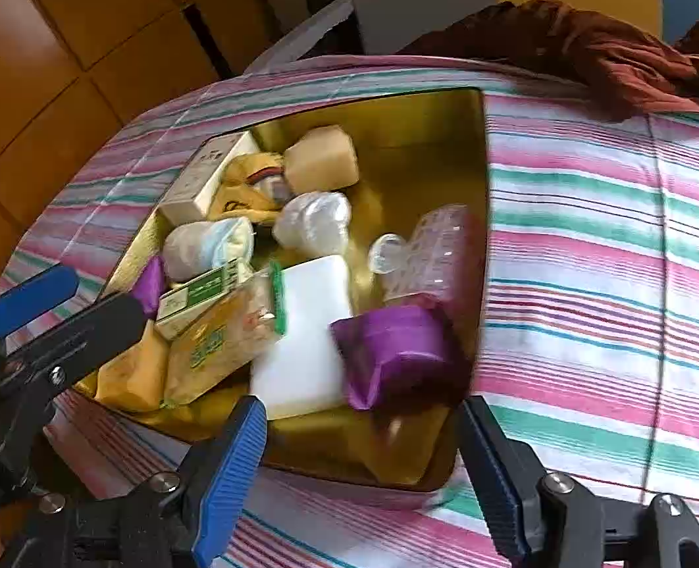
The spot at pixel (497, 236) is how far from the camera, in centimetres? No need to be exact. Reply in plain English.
Approximately 25 centimetres.
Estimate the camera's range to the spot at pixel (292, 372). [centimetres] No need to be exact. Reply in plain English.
Looks like 21 centimetres.
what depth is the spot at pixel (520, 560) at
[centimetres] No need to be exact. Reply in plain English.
That's 6 centimetres.
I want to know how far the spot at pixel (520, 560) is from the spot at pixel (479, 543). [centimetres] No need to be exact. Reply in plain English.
They're about 11 centimetres apart.
